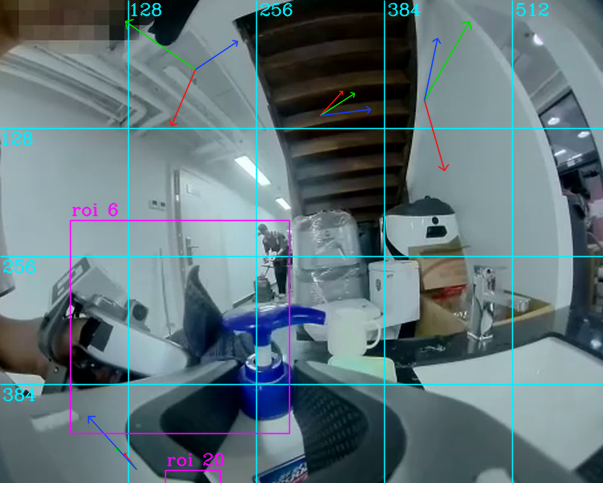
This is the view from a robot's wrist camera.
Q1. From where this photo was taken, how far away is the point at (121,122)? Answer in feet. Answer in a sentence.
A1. The distance from the camera to the point at (121,122) is 3.9 ft.

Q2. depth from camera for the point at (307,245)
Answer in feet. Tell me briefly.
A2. The depth of the point at (307,245) is 4.7 ft.

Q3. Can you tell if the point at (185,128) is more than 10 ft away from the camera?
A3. no

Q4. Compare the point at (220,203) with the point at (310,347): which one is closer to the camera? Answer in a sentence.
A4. Between the point at (220,203) and the point at (310,347), the one more in the foreground is the point at (310,347).

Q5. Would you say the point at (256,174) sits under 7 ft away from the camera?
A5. no

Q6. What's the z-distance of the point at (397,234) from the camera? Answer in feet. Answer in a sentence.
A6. In camera coordinates, the point at (397,234) has a depth of 4.3 ft.

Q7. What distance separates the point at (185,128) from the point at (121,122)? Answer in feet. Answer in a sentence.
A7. The point at (121,122) lies at a distance from the point at (185,128) of about 2.5 ft.

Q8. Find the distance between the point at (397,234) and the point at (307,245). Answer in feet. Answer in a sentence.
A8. The straight-line distance between the point at (397,234) and the point at (307,245) is 2.2 ft.

